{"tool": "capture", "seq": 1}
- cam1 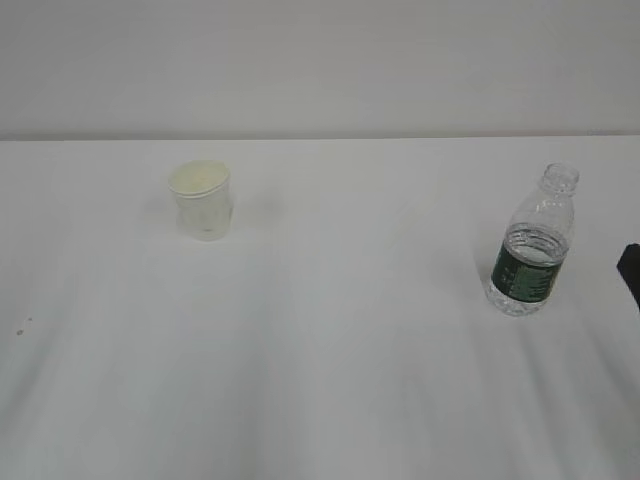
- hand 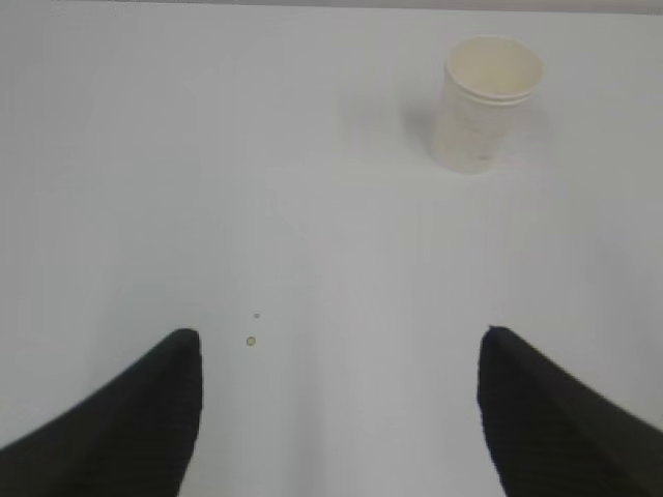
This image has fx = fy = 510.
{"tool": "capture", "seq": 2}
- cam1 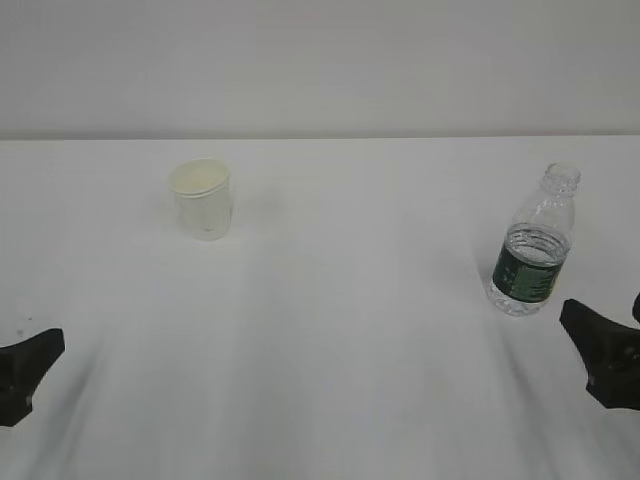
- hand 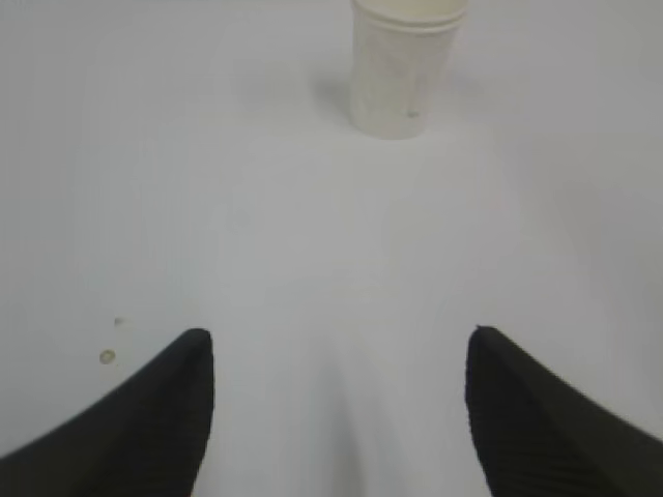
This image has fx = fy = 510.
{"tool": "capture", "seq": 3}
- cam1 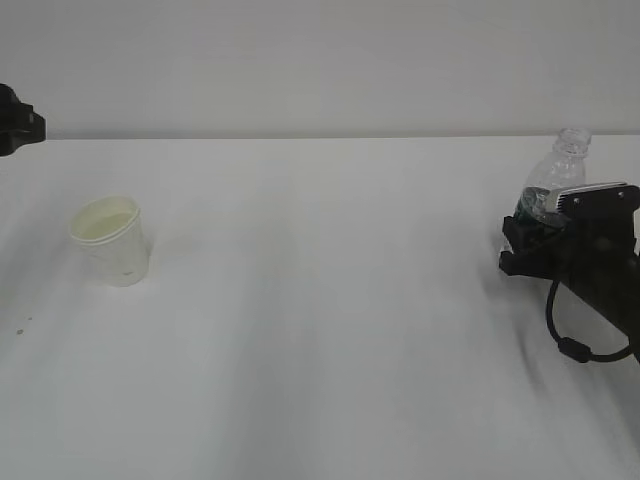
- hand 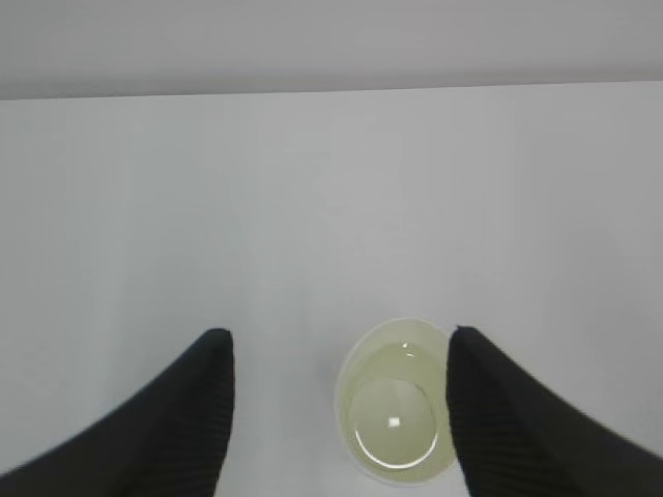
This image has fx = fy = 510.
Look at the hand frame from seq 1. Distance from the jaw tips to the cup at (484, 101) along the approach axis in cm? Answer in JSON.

{"estimate_cm": 26.6}

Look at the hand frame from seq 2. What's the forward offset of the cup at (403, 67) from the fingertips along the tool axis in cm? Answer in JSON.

{"estimate_cm": 22.1}

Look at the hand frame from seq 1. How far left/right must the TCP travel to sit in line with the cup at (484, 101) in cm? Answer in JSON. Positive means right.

{"right_cm": 10.2}

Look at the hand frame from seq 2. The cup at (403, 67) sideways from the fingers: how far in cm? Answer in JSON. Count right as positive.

{"right_cm": 3.9}

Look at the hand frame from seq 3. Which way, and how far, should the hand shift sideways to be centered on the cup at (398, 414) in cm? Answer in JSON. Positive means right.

{"right_cm": 3.8}

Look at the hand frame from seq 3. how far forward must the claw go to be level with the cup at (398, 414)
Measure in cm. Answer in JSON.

{"estimate_cm": 15.3}

